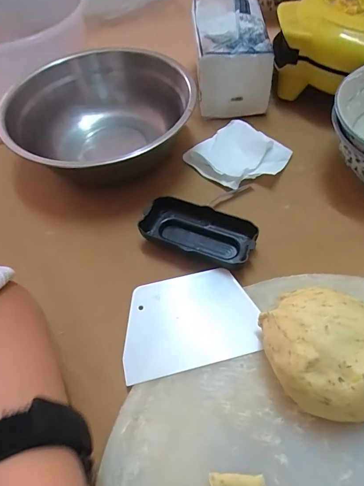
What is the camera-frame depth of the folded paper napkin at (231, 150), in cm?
39.8
